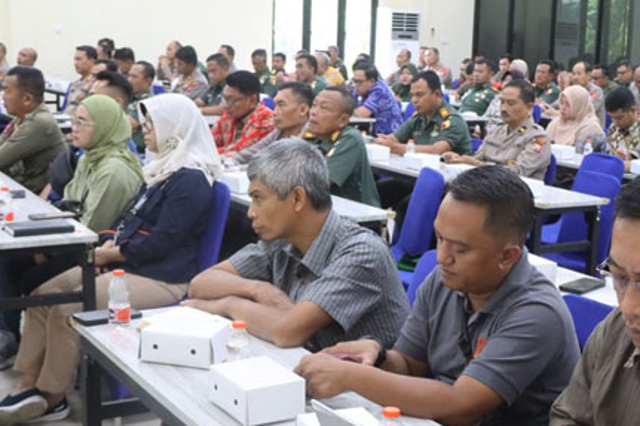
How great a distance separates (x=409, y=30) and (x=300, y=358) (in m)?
13.0

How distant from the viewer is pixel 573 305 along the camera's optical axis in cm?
225

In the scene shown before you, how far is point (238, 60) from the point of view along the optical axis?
13673mm

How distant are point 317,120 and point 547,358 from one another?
3.26m

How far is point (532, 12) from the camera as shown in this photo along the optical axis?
14789mm

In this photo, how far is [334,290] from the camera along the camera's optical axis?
2294 millimetres

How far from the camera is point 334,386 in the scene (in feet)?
6.08

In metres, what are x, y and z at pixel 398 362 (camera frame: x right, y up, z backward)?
(0.18, -0.34, -2.08)

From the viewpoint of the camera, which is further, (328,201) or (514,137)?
(514,137)

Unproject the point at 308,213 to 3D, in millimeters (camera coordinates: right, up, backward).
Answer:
(-31, -1, -2467)

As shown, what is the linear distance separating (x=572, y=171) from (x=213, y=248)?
3428 millimetres

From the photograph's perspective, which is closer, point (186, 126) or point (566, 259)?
point (186, 126)

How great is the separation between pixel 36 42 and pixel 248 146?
7.68 m

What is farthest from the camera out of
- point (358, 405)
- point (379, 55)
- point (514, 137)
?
point (379, 55)

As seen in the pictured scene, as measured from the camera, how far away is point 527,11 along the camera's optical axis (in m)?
14.8

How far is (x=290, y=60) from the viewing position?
14.3 meters

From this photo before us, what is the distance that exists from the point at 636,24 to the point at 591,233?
972 cm

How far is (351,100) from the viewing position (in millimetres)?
5049

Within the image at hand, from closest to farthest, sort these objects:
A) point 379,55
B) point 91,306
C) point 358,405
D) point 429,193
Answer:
point 358,405 → point 91,306 → point 429,193 → point 379,55

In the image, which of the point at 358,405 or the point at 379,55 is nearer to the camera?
the point at 358,405

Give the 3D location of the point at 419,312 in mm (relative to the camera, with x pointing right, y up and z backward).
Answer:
(228, -228, -2130)

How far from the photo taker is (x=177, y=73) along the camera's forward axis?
1095 centimetres

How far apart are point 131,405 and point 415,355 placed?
743 mm
